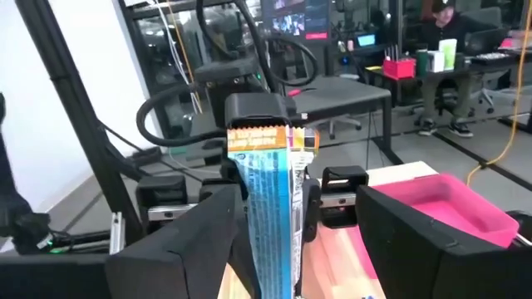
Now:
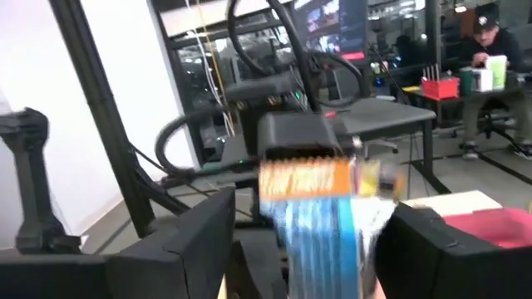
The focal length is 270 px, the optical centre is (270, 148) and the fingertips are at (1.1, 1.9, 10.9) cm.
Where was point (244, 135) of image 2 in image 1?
[213, 111]
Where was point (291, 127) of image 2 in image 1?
[252, 103]
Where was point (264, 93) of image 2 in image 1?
[230, 75]
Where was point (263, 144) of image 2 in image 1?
[230, 117]
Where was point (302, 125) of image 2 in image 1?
[261, 102]
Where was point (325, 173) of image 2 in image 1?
[271, 134]
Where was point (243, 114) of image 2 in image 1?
[212, 91]
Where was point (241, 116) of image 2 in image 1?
[210, 94]
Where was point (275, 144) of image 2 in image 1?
[239, 117]
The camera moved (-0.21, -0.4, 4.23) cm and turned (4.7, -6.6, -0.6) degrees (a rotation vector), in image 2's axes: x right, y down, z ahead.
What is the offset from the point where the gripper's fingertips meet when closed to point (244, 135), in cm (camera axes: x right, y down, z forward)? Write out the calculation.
In image 1: (213, 111)
Lens distortion: small
Without the rotation = (213, 111) rotated by (-4.7, 6.6, 0.6) degrees = (245, 133)
Shift in y = 133 - 135 = -2 px, too small to triangulate
Estimated depth ≈ 23.5 cm
Right of the camera = (x - centre x) * depth / focal length = (244 - 270) * 23.5 / 270 = -2.3 cm
Down from the camera = (y - centre y) * depth / focal length = (135 - 148) * 23.5 / 270 = -1.1 cm
From the fingertips = (right, down, depth) - fingertips = (-2.3, -1.1, 23.5) - (1.1, 1.9, 10.9) = (-3.4, -3.0, 12.6) cm
Between the fingers? no
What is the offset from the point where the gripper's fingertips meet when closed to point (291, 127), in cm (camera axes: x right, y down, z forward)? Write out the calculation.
In image 1: (252, 103)
Lens distortion: small
Without the rotation = (252, 103) rotated by (-4.7, 6.6, 0.6) degrees = (284, 126)
Shift in x = 284 - 291 = -7 px, too small to triangulate
Estimated depth ≈ 17.2 cm
Right of the camera = (x - centre x) * depth / focal length = (291 - 270) * 17.2 / 270 = 1.3 cm
Down from the camera = (y - centre y) * depth / focal length = (127 - 148) * 17.2 / 270 = -1.3 cm
From the fingertips = (right, down, depth) - fingertips = (1.3, -1.3, 17.2) - (1.1, 1.9, 10.9) = (0.2, -3.2, 6.3) cm
Between the fingers? no
